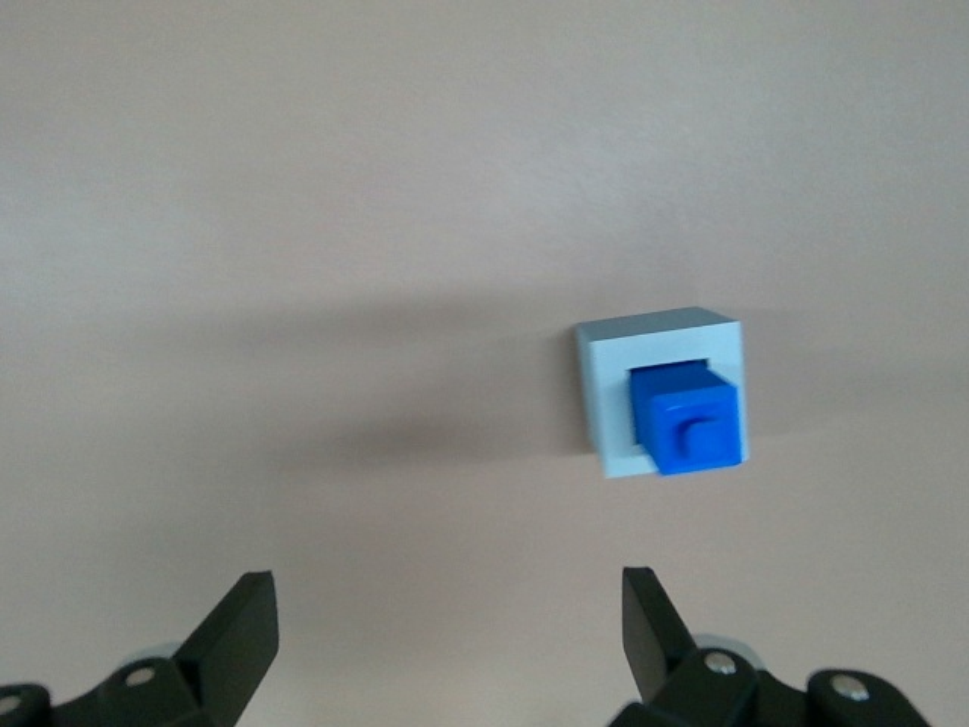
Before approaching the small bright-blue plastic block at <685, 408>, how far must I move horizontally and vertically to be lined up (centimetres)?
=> Move 11.1 centimetres to the right and 1.1 centimetres up to align with the small bright-blue plastic block at <685, 408>.
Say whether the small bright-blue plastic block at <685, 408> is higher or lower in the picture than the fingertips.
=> In the picture, the small bright-blue plastic block at <685, 408> appears higher than the fingertips.
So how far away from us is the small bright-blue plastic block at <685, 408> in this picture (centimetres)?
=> 30.6 centimetres from the camera.
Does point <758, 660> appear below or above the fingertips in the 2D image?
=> Point <758, 660> appears below the fingertips in the 2D image.
